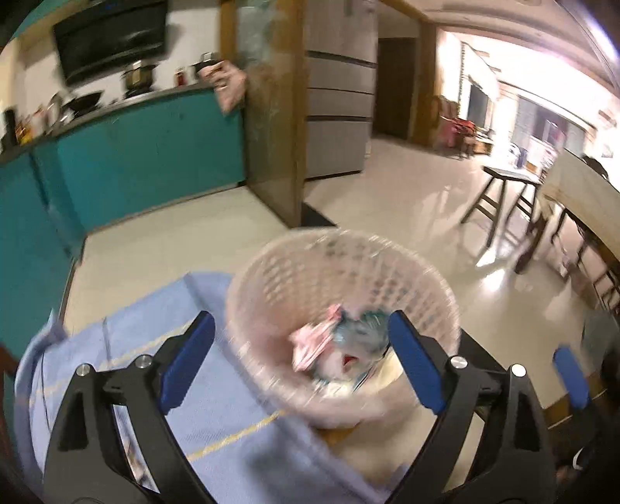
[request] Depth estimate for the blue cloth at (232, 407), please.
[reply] 19.2 centimetres
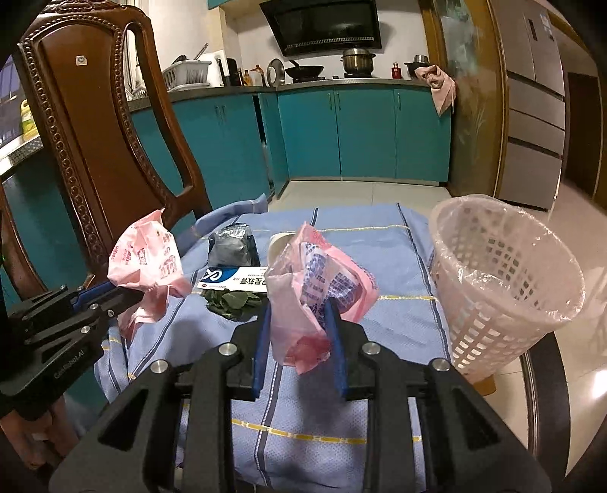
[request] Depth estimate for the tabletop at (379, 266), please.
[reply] 29.3 centimetres
